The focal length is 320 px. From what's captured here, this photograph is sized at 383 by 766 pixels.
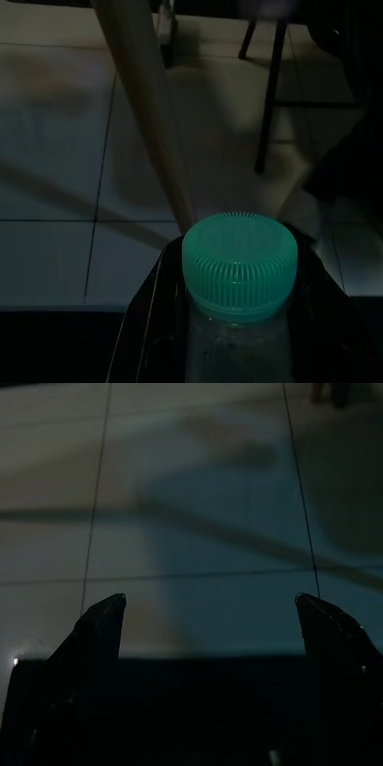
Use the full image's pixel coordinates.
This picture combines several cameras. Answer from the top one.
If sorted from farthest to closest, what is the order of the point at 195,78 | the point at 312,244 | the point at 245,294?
the point at 195,78
the point at 312,244
the point at 245,294

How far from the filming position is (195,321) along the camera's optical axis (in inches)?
2.78

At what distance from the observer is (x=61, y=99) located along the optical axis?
32.08 inches

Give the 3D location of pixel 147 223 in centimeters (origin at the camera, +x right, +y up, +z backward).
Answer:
(-8.9, -6.5, -66.2)

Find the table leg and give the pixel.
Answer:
(148, 112)

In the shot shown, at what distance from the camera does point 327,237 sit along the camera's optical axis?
0.652m

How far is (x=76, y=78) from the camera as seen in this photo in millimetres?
839

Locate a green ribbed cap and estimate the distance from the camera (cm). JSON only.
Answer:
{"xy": [240, 263], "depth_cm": 6.4}

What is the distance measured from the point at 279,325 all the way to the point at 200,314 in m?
0.017

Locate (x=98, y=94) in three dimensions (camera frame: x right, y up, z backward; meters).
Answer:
(-0.236, 0.246, -0.823)

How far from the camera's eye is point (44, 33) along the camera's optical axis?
0.889 m

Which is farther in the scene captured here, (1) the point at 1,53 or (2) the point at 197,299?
(1) the point at 1,53

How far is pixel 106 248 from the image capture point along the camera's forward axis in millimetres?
634

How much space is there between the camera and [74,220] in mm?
658

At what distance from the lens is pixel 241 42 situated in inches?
35.92

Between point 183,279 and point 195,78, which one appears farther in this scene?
point 195,78

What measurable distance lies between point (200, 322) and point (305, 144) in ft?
2.597

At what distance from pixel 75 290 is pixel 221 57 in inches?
26.94

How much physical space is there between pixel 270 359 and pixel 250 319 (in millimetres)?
10
